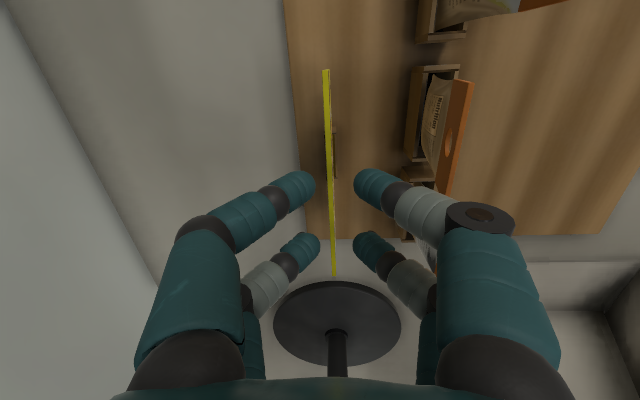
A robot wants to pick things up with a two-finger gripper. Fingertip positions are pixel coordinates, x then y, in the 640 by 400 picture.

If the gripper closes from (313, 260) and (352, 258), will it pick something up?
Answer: No

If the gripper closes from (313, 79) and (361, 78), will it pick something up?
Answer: No

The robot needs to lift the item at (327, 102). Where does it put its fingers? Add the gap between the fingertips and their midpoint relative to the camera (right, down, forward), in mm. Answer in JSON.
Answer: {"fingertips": [[313, 175], [350, 174]], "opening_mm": 26, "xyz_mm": [8, -17, 167]}

